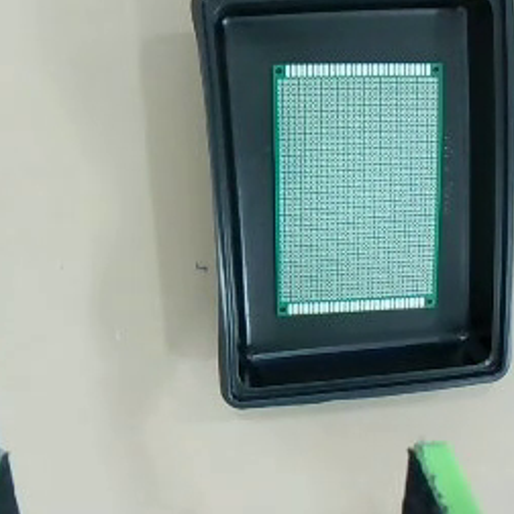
the green board @ (x=357, y=125) width - 0.079m
the green board @ (x=357, y=125) size along longest axis - 0.118m
